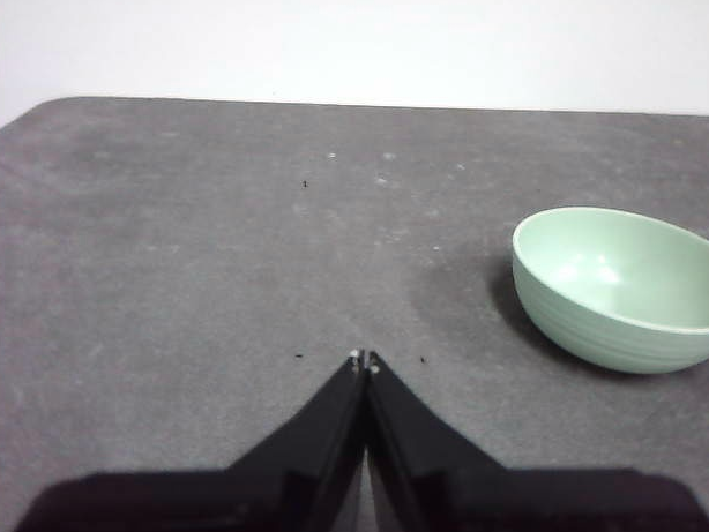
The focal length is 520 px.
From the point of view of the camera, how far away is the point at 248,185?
0.51 m

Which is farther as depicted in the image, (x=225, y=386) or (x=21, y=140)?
(x=21, y=140)

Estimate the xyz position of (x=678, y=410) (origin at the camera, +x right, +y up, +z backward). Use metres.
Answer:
(0.180, -0.080, -0.289)

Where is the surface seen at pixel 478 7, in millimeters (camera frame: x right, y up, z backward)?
(164, 342, -691)

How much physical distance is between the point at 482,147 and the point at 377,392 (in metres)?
0.58

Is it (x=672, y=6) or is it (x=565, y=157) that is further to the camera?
(x=672, y=6)

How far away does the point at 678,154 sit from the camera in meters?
0.65

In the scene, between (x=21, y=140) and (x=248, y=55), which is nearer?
(x=21, y=140)

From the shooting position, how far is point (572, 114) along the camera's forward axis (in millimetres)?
764

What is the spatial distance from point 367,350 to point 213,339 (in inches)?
3.66

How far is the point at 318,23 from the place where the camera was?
689mm

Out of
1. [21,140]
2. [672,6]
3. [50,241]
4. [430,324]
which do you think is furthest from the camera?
[672,6]

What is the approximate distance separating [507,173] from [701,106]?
45.1 centimetres

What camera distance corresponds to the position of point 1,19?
2.171 feet

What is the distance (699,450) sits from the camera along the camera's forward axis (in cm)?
26.6

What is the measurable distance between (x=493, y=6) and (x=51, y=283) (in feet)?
2.04

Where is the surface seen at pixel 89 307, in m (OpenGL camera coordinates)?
(-0.167, -0.026, -0.336)

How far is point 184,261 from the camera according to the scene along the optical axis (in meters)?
0.39

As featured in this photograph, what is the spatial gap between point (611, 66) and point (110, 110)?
68.8 centimetres

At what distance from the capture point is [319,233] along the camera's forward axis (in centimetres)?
43.3

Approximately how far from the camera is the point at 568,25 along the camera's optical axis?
2.336ft

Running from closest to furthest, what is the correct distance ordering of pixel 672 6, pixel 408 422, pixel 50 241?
pixel 408 422, pixel 50 241, pixel 672 6

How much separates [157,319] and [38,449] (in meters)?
0.10
